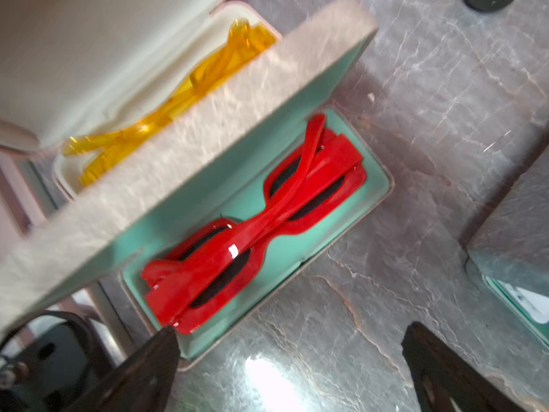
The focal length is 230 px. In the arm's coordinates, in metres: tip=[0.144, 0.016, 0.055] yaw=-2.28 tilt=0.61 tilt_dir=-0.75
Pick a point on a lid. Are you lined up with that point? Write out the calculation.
Lid: at (62, 62)
Spot straight below the gripper: (289, 301)
Error right in the image ≈ -0.118 m
Error up in the image ≈ 0.121 m
Image right, in the arm's axes = (cos(yaw), sin(yaw)) = (cos(-2.28), sin(-2.28)) = (-0.651, -0.759)
Image up, in the arm's axes = (-sin(yaw), cos(yaw)) = (0.759, -0.651)
Move = error right · image right + error up · image up = -0.118 · (-0.651, -0.759) + 0.121 · (0.759, -0.651) = (0.169, 0.011) m
Target = tip + move = (0.144, 0.016) + (0.169, 0.011) = (0.313, 0.027) m
Length of the move = √(0.169² + 0.011²) = 0.169 m
Lined up (within 0.02 m)? 0.169 ≥ 0.02, so no
